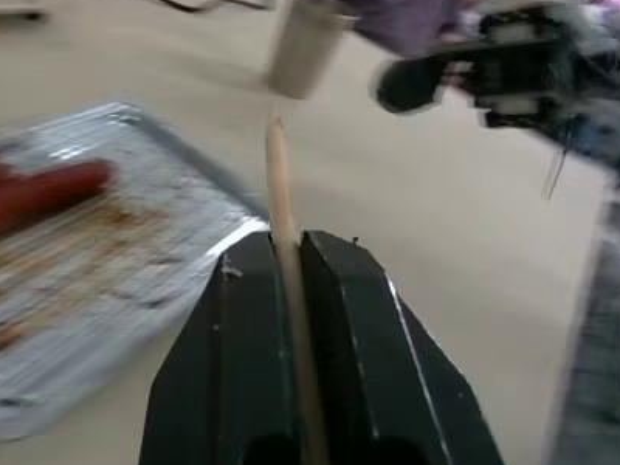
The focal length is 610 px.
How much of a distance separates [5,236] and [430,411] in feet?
0.787

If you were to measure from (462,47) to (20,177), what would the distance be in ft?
0.783

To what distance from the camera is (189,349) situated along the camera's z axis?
7.0cm

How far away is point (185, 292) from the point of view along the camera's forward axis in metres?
0.277

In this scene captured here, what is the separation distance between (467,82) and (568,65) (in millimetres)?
50

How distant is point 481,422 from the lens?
6.7cm

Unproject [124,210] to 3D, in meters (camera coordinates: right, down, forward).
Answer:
(-0.096, -0.011, 0.307)

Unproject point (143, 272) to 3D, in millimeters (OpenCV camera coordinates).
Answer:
(-78, 18, 276)

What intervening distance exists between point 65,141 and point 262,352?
11.83 inches

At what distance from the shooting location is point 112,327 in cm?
24.1

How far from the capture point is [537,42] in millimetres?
317

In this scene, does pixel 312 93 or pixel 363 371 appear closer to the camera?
pixel 363 371

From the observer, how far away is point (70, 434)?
20.0 centimetres

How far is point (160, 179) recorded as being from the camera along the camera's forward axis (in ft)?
1.127

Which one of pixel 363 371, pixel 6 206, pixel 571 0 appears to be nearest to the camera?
pixel 363 371

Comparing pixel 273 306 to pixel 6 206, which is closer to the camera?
pixel 273 306

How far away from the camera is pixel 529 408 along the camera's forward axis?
0.338m
